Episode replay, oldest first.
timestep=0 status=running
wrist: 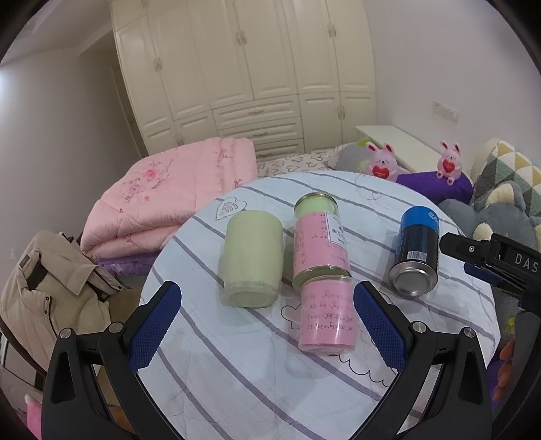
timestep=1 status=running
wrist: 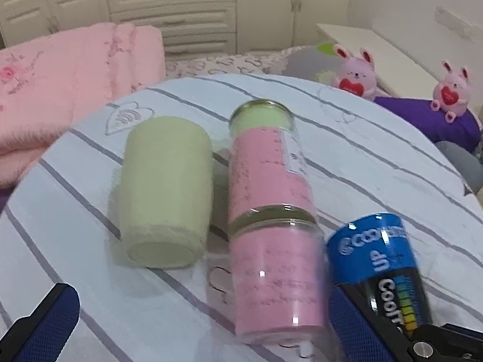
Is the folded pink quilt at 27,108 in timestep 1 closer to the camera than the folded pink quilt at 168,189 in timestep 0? yes
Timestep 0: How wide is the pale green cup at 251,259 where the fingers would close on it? 2.9 inches
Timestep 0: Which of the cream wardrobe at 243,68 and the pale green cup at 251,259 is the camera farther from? the cream wardrobe
